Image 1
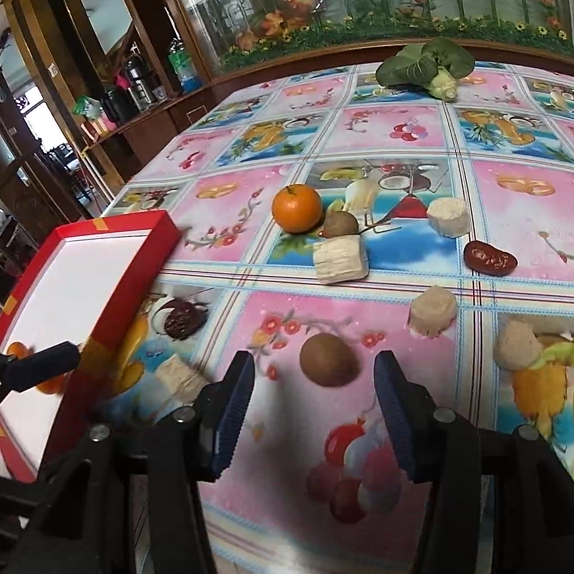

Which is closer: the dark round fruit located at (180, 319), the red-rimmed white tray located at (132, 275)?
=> The dark round fruit
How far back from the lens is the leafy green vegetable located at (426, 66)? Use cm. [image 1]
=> 28.8 cm
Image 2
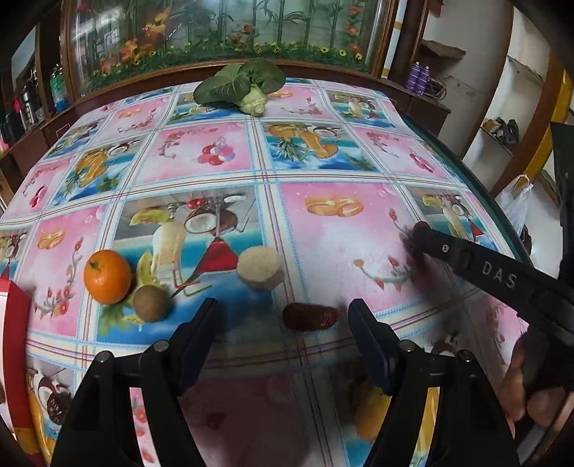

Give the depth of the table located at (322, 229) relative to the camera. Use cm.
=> 16.7 cm
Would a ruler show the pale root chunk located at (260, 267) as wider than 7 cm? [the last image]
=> No
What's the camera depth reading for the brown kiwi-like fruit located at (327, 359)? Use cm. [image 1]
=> 12.7 cm
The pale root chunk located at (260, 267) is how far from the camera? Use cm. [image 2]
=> 12.4 cm
